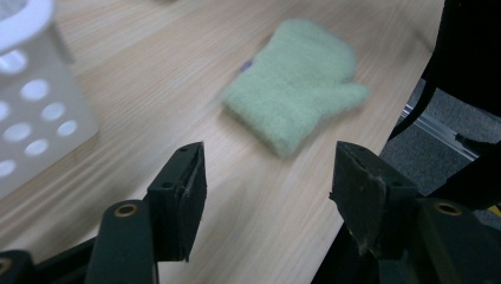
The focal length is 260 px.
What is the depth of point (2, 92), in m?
0.092
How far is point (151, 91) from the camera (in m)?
0.174
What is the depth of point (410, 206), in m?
0.067
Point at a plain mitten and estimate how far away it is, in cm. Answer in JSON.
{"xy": [294, 83], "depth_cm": 17.2}
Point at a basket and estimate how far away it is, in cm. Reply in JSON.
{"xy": [37, 99], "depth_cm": 10.4}
